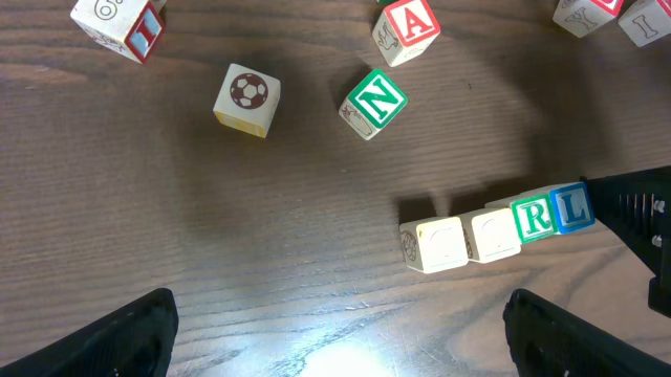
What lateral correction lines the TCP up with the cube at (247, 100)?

left: 0.051m

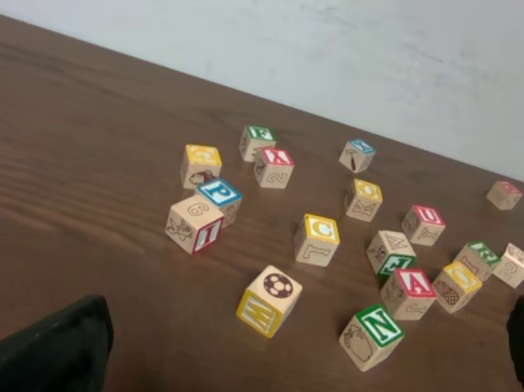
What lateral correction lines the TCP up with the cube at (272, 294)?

left: 0.023m

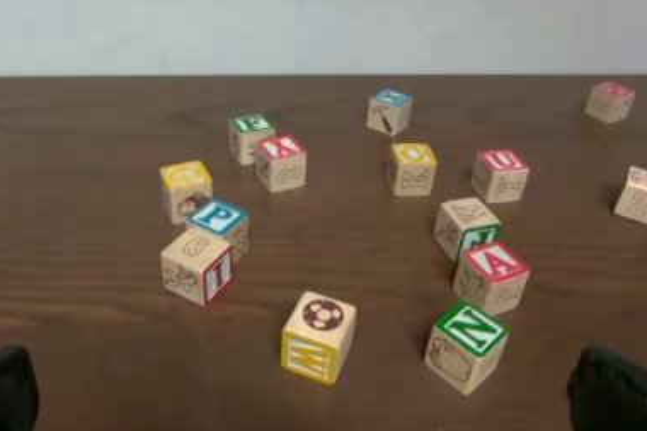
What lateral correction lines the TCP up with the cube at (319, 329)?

right: 0.011m

